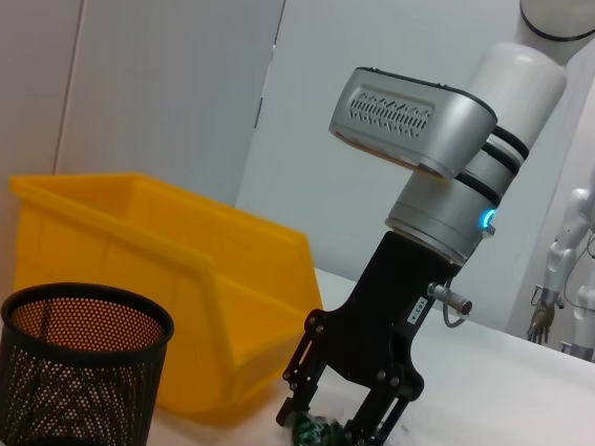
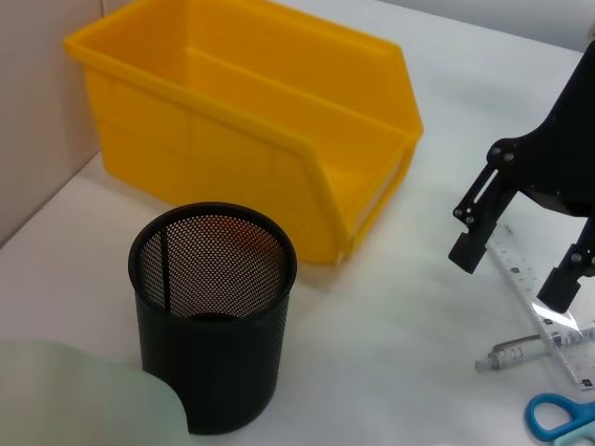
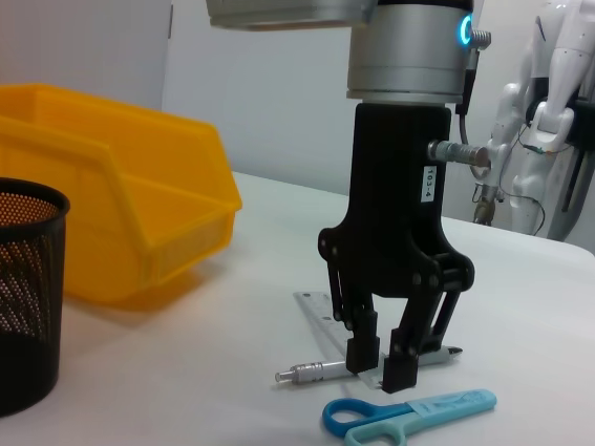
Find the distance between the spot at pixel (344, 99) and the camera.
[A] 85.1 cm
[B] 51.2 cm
A
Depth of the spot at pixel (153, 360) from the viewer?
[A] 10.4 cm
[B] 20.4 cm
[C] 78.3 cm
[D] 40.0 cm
D
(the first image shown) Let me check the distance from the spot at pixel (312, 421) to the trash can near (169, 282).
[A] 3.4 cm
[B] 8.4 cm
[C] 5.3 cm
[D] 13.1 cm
D
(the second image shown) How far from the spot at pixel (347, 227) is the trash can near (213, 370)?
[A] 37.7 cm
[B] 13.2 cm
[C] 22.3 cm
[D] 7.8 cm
B
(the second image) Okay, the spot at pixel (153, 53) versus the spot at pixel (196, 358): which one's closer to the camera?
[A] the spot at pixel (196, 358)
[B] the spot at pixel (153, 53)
A
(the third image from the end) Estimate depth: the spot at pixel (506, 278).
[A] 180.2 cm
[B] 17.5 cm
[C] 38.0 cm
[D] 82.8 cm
D
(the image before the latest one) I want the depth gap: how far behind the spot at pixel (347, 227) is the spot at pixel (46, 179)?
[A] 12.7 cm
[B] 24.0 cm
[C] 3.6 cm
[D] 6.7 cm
D
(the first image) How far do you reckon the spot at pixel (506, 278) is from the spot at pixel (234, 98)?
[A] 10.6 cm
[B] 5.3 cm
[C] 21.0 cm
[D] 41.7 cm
D
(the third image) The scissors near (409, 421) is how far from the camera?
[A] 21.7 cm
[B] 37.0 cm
B
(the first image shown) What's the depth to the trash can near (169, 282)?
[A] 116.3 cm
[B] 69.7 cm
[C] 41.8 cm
C
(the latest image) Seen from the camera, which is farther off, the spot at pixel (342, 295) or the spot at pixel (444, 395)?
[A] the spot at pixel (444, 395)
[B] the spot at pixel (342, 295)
A
